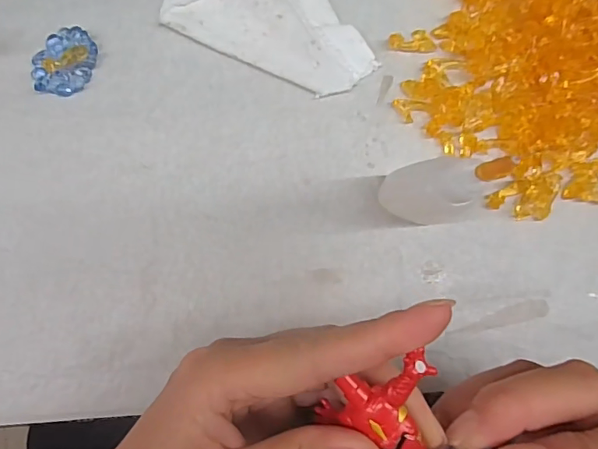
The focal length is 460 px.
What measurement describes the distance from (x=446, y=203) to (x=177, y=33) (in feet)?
0.508

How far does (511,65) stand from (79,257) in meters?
0.232

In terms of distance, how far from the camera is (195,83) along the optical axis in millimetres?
237

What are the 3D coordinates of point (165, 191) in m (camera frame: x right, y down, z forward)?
(-0.069, -0.017, 0.232)

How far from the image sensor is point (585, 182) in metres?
0.254

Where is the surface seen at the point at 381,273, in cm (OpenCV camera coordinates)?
(4.0, 2.5, 24.2)

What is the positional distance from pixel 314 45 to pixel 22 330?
0.678 feet

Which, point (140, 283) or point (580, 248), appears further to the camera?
point (580, 248)

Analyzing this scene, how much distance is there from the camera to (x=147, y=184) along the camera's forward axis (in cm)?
23.1

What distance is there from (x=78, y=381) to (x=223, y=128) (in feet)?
0.488

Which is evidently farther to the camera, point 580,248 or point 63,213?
point 580,248

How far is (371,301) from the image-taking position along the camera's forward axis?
240 millimetres

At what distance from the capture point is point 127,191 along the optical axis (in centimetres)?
22.9

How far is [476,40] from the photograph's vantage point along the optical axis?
0.249m

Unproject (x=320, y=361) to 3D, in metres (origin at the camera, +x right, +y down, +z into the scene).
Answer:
(0.006, 0.040, 0.137)

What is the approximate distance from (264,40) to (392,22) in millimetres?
66

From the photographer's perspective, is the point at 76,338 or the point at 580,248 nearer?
the point at 76,338

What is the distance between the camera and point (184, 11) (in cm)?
23.4

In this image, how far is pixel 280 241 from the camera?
0.236m

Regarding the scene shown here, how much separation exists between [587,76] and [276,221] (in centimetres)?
15.6

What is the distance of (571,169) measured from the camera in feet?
0.840
